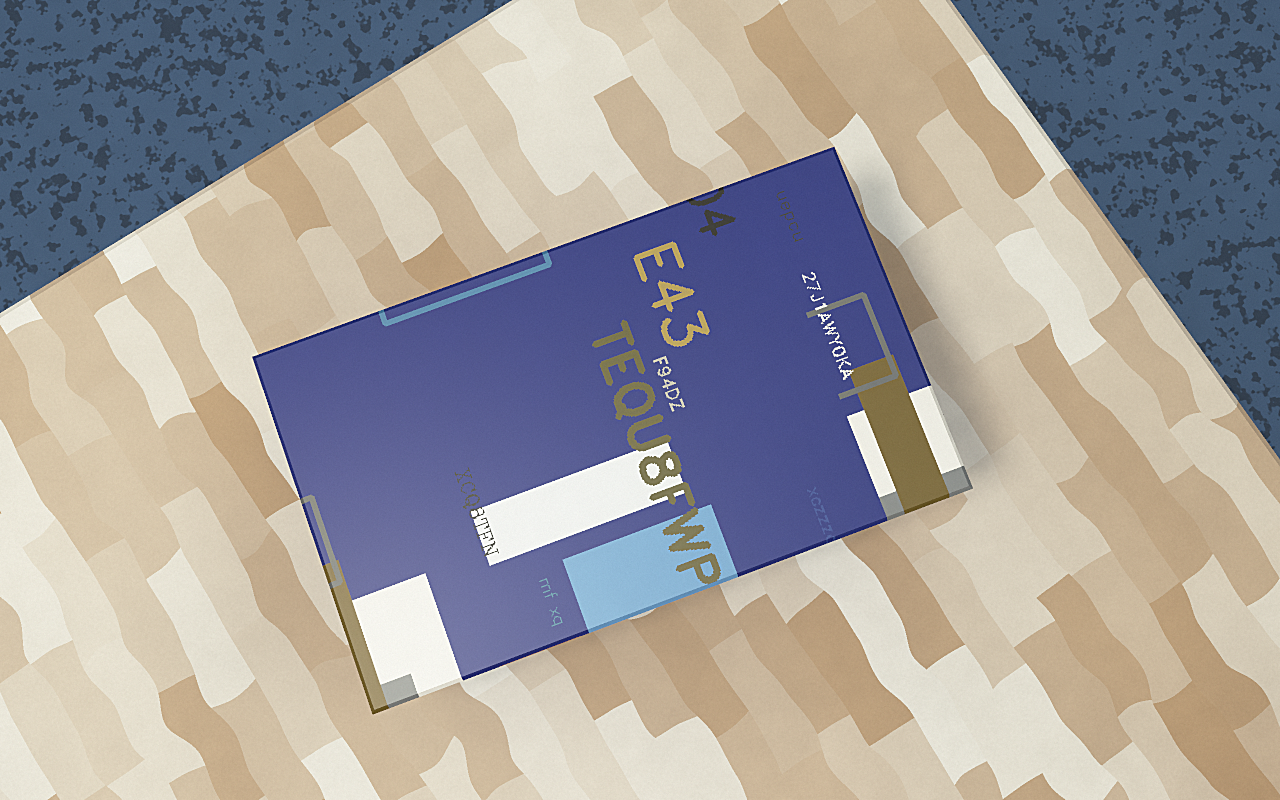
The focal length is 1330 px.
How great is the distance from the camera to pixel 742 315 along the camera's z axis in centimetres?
27.0

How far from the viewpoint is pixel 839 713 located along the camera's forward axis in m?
0.320

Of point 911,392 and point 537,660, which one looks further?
point 537,660

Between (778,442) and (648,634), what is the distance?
3.10 inches

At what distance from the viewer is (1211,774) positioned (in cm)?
31.9

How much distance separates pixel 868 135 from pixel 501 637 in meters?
0.163

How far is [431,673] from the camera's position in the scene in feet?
0.854

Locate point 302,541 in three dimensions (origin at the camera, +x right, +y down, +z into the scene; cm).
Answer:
(-8.3, 3.5, 32.6)

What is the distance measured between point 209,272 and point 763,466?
15.7cm

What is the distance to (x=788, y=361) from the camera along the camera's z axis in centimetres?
26.9

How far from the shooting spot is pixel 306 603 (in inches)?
12.75

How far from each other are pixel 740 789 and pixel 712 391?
0.108 m

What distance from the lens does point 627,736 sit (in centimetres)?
32.0

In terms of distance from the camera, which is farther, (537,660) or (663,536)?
(537,660)

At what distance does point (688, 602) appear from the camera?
0.324 meters

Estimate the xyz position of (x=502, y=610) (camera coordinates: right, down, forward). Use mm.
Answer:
(-27, 41, 262)

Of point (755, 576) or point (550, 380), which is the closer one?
point (550, 380)

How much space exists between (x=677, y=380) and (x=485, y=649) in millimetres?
66

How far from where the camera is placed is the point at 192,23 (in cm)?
122.4

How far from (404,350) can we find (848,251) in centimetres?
9.3

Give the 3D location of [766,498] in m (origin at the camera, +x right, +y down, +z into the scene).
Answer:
(0.025, 0.020, 0.265)
